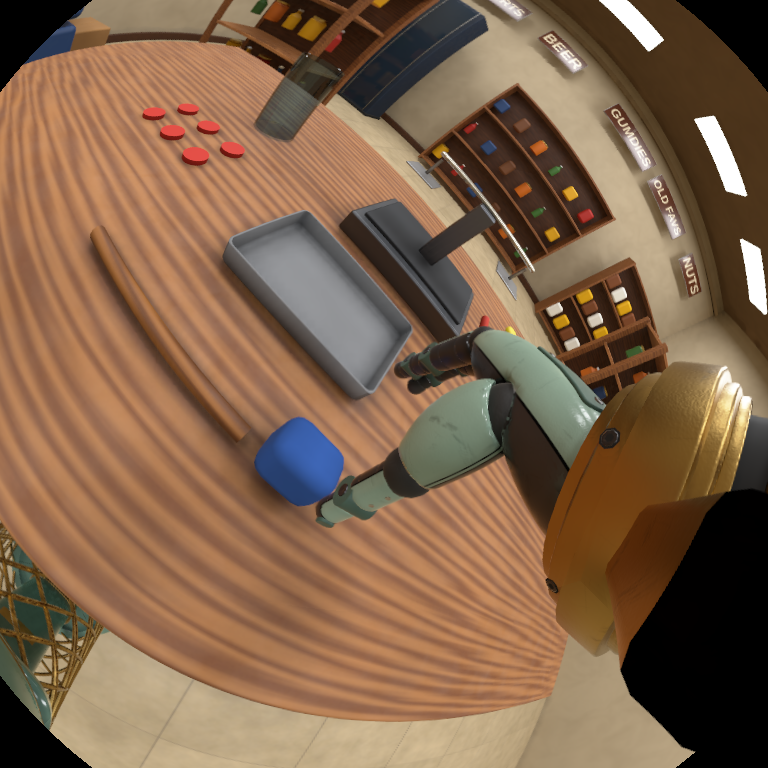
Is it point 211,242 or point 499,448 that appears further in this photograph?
point 211,242

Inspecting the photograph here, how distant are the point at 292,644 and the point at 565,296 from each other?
5.514 m

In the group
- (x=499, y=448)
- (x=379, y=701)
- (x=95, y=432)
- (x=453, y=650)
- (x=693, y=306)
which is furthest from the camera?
(x=693, y=306)

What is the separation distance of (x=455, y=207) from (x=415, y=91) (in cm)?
260.3

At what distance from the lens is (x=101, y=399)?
145 millimetres

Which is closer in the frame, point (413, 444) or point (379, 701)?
point (413, 444)

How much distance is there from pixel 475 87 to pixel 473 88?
1.67 inches

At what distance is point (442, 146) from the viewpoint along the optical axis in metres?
3.509

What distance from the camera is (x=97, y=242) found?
0.146 meters

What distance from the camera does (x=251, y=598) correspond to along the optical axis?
0.171 metres

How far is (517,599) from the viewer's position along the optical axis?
1.329 feet

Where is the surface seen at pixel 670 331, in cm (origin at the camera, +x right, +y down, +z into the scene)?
(611.0, -112.0, 397.1)

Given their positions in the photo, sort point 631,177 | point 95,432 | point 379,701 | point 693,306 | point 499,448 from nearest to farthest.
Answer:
point 499,448 < point 95,432 < point 379,701 < point 631,177 < point 693,306

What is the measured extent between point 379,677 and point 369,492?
11.70 inches

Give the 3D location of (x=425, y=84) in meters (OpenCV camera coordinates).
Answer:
(0.735, -5.305, 3.143)

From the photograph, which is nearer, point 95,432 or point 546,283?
point 95,432

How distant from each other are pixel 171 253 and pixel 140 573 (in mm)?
282

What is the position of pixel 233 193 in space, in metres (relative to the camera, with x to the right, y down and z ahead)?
(-0.195, -0.247, 0.285)

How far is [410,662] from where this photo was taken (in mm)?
230

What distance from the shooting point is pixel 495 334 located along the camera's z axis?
0.330 ft

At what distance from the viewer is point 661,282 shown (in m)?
3.567

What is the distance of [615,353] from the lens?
2.145 meters

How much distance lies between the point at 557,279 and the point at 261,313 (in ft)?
19.587
